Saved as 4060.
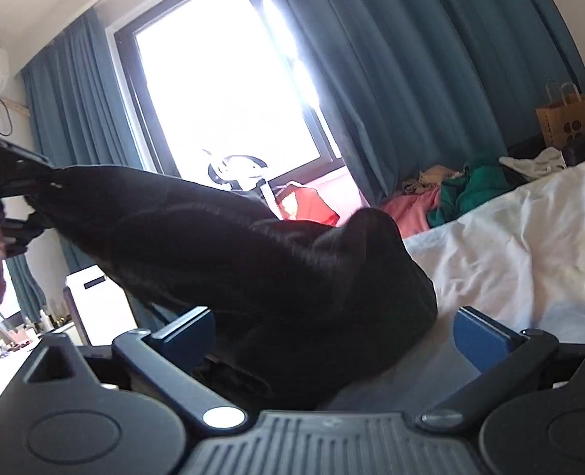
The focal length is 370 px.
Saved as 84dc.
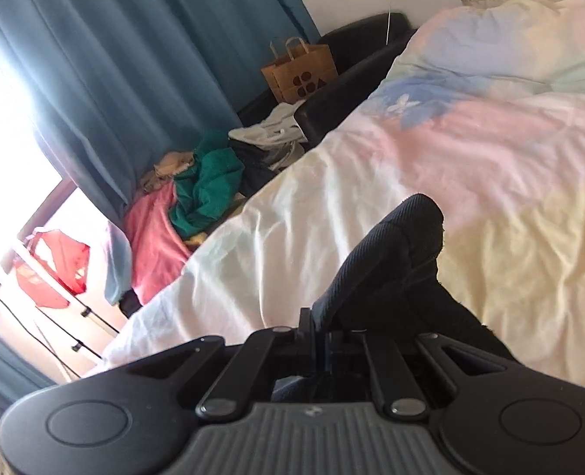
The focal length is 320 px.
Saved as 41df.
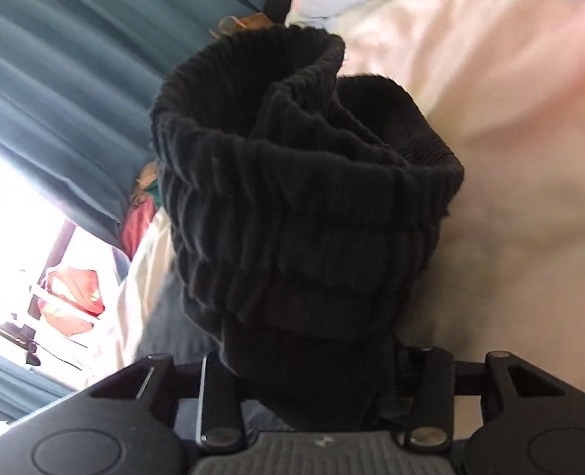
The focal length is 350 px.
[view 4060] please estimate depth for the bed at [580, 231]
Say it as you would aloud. Forty-three centimetres.
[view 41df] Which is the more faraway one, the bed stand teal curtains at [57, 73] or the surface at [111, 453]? The bed stand teal curtains at [57, 73].
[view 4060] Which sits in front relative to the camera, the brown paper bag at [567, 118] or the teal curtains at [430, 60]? The brown paper bag.
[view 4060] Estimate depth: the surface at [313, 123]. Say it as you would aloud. One hundred eighty-nine centimetres.
